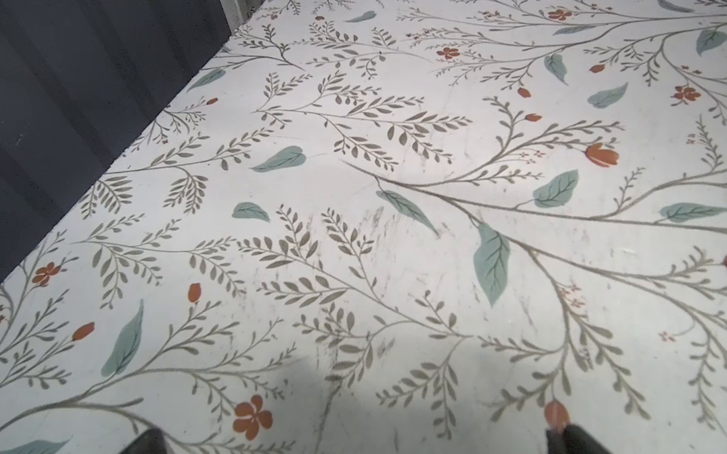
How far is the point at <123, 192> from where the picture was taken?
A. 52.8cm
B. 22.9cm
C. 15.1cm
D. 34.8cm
B
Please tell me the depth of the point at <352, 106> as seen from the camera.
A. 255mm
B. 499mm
A
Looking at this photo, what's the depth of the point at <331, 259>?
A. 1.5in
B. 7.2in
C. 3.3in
B
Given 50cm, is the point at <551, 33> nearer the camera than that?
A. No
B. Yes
B
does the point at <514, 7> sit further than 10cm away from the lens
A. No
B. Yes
B
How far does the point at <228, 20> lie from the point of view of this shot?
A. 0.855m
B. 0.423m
B
